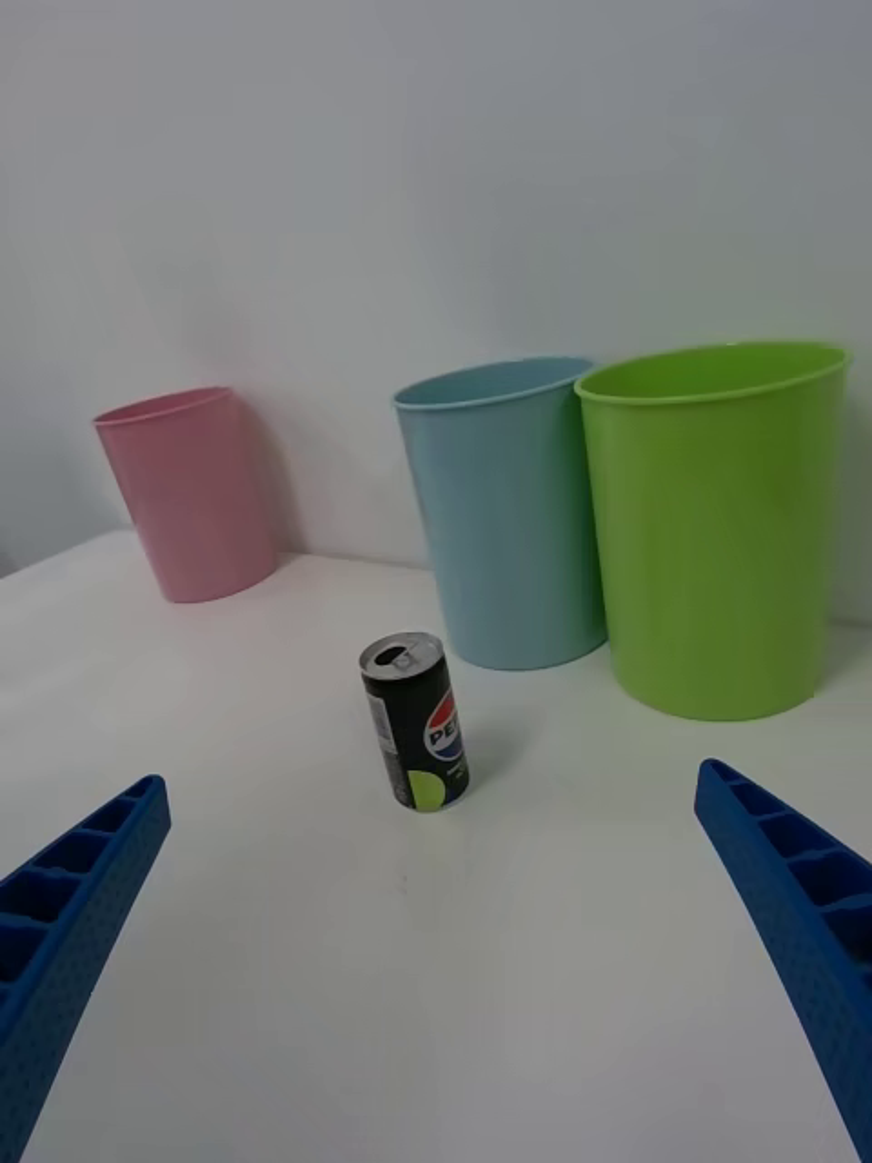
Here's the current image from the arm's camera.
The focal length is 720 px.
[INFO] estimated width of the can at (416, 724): 50mm.
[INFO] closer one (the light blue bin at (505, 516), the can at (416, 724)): The can.
